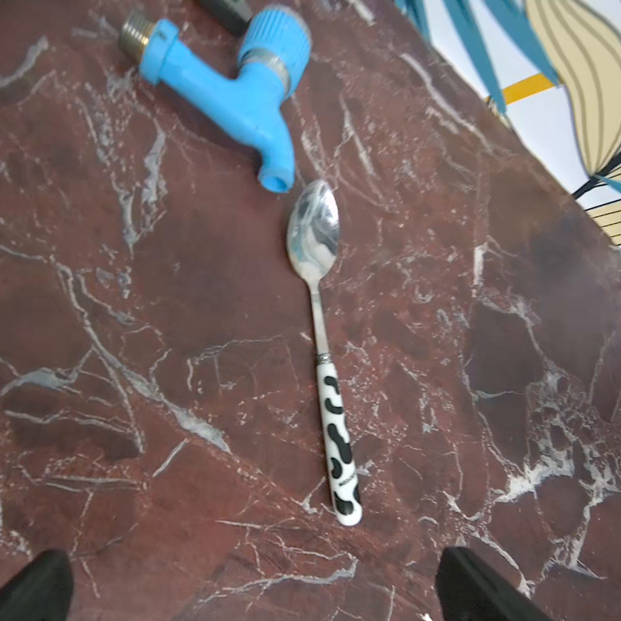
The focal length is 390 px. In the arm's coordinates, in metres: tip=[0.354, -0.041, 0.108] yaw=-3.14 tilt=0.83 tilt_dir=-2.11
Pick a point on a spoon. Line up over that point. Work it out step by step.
Spoon: at (314, 219)
Spot straight below the gripper: (152, 505)
Offset right in the image ≈ 0.079 m
Offset up in the image ≈ 0.142 m
Image right, in the arm's axes = (cos(yaw), sin(yaw)) = (cos(-3.14), sin(-3.14)) = (-1.000, -0.002)
Image up, in the arm's axes = (-sin(yaw), cos(yaw)) = (0.002, -1.000)
Move = offset right · image right + offset up · image up = 0.079 · (-1.000, -0.002) + 0.142 · (0.002, -1.000) = (-0.079, -0.142) m
Goal = tip + move = (0.354, -0.041) + (-0.079, -0.142) = (0.275, -0.183) m
Distance to move = √((-0.079)² + (-0.142)²) = 0.162 m
Lined up before the move (within 0.02 m)? 0.162 ≥ 0.02, so no
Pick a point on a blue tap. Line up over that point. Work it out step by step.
Blue tap: at (241, 102)
Spot straight below the gripper: (152, 505)
Offset right in the image ≈ 0.030 m
Offset up in the image ≈ 0.193 m
Image right, in the arm's axes = (cos(yaw), sin(yaw)) = (cos(-3.14), sin(-3.14)) = (-1.000, -0.002)
Image up, in the arm's axes = (-sin(yaw), cos(yaw)) = (0.002, -1.000)
Move = offset right · image right + offset up · image up = 0.030 · (-1.000, -0.002) + 0.193 · (0.002, -1.000) = (-0.030, -0.193) m
Goal = tip + move = (0.354, -0.041) + (-0.030, -0.193) = (0.324, -0.234) m
Distance to move = √((-0.030)² + (-0.193)²) = 0.195 m
Lined up before the move (within 0.02 m)? 0.195 ≥ 0.02, so no
